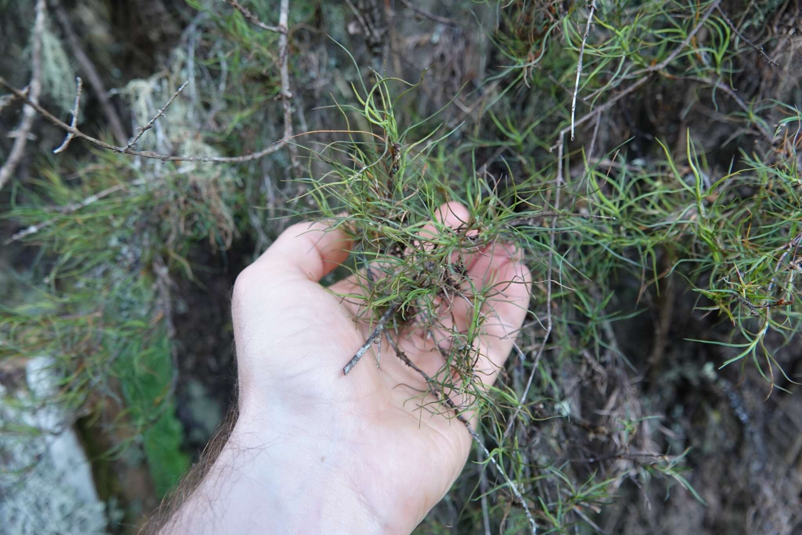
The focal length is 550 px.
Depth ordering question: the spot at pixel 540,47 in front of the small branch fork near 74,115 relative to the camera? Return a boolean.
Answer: false
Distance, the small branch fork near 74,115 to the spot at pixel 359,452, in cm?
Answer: They're about 29.4 cm apart.
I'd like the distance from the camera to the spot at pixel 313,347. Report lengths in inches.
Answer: The spot at pixel 313,347 sits about 16.3 in away.
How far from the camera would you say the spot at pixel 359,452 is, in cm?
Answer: It's 41.9 cm away.
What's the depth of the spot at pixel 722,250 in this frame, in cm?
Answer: Somewhere near 40.5 cm.
